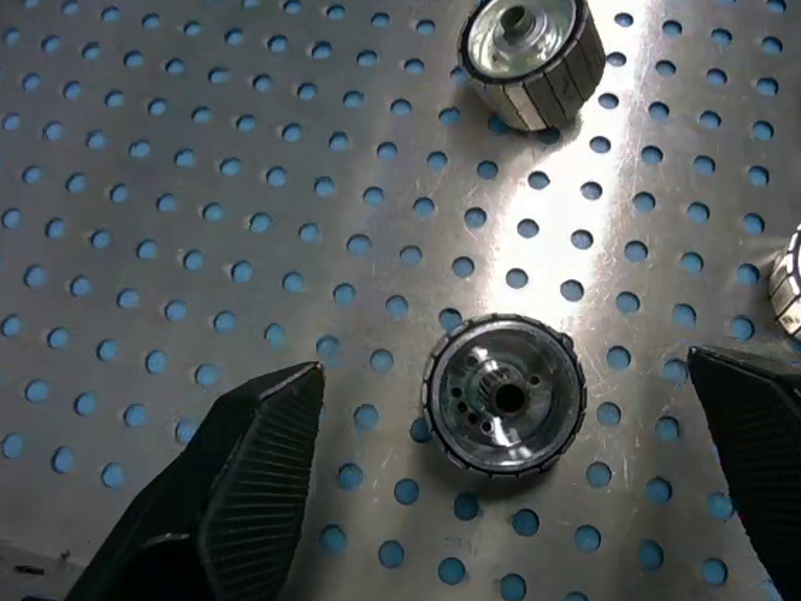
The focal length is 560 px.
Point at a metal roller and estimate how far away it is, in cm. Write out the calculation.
Pixel: (532, 55)
Edges: (471, 75), (596, 32)
Apparent span = √((596 − 471)² + (75 − 32)²) = 132 px
Physical span ≈ 3.5 cm
Depth = focal length × physical span / apparent span = 560 × 3.5 / 132 = 14.8 cm
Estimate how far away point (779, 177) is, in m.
0.160
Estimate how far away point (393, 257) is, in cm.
16.2
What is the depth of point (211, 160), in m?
0.176
